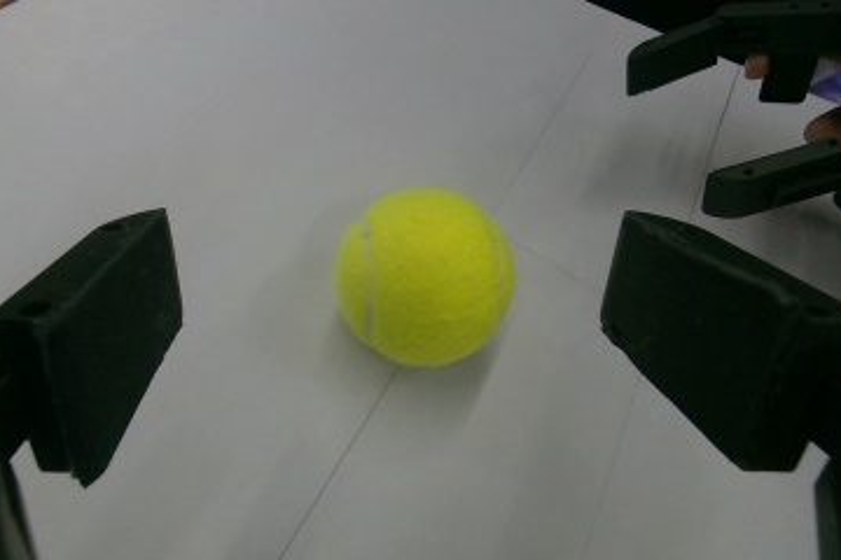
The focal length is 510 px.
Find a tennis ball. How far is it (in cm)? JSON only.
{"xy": [426, 262], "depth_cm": 16.3}
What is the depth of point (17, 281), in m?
0.206
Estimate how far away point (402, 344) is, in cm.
17.3
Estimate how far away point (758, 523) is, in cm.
19.6
